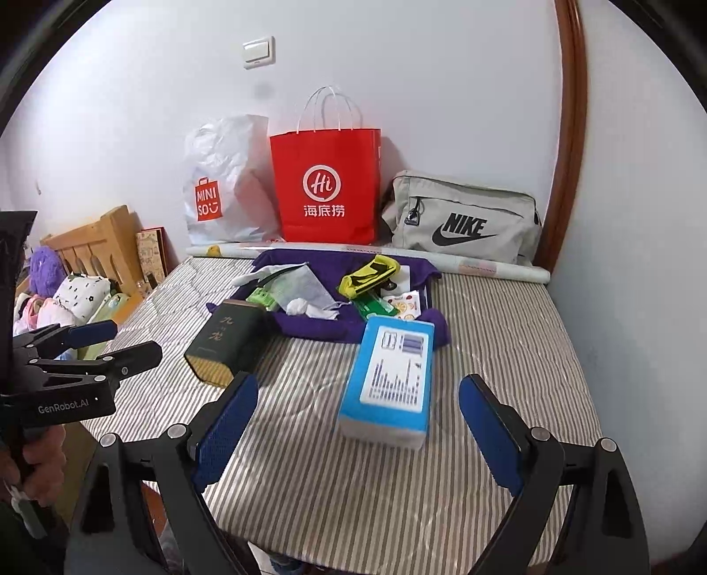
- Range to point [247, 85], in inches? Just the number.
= 19.6
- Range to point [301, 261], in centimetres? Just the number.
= 55.7
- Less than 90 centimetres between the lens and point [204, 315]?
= yes
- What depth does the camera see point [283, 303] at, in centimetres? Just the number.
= 43.1
